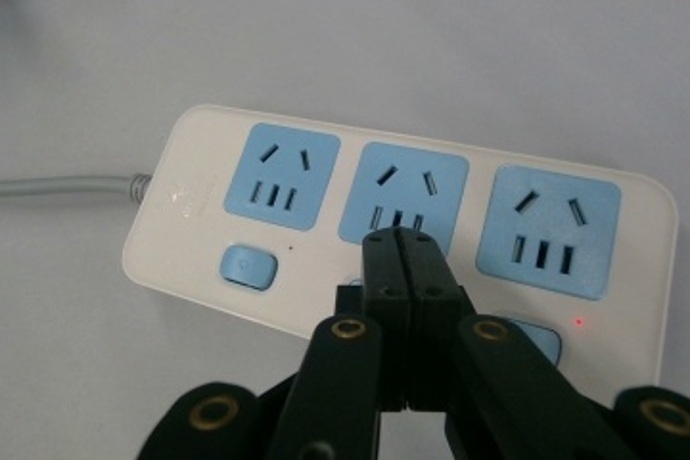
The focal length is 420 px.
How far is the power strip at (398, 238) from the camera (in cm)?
13.0
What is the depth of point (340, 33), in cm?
18.7
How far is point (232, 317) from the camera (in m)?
0.16
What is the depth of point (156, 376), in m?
0.16
